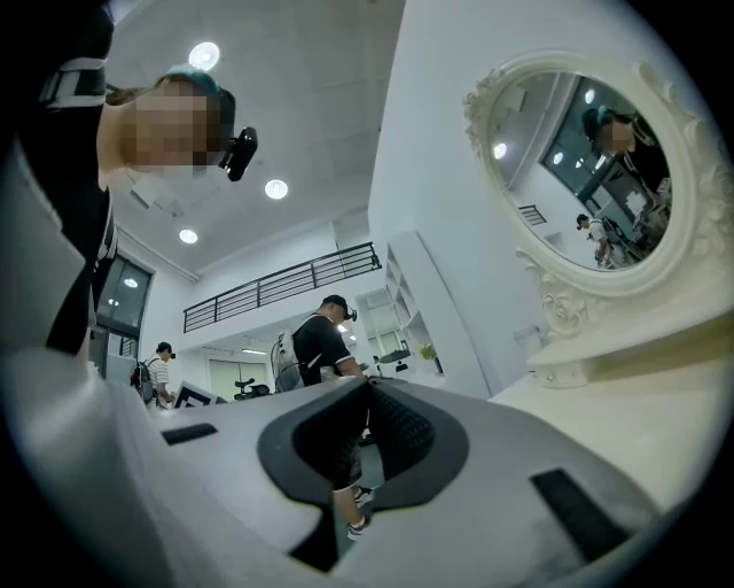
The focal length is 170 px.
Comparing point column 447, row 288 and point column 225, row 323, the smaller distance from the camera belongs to point column 447, row 288.
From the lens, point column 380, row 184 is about seven feet away.
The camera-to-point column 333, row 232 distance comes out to sixteen feet.
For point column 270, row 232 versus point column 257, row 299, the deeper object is point column 270, row 232.
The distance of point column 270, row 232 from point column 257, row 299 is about eight feet.
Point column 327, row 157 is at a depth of thirteen feet.
